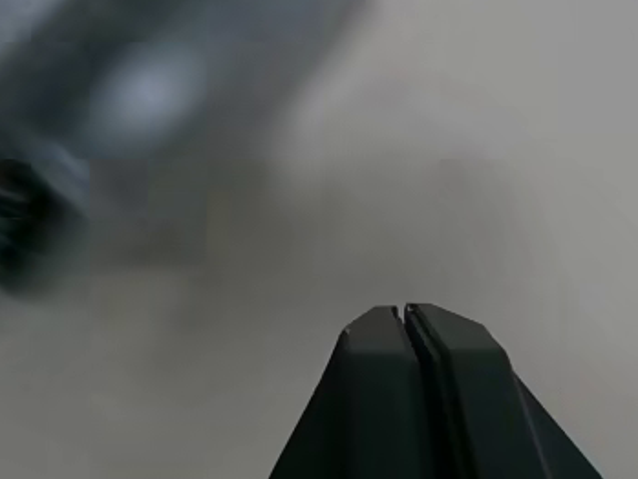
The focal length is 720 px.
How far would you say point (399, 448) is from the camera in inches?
2.53

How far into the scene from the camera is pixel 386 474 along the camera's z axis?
0.203 ft

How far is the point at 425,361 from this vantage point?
78mm

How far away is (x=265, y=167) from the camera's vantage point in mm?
176

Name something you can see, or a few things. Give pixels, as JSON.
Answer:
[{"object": "lid", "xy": [196, 26]}]
